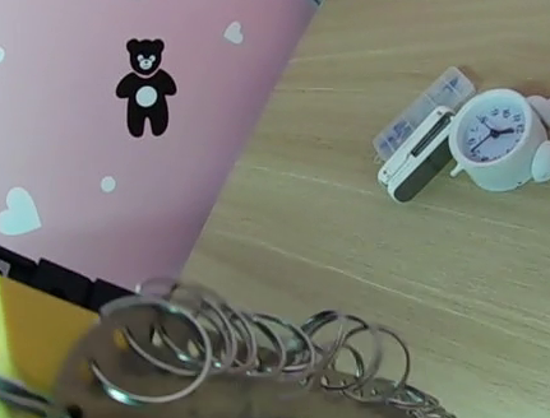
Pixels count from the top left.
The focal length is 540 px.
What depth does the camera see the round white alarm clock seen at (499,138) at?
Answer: 44.7 centimetres.
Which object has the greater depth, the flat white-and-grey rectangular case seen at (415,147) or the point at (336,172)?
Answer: The point at (336,172).
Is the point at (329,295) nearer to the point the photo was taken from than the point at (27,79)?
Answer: Yep.
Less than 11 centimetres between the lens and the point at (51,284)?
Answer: Nope.
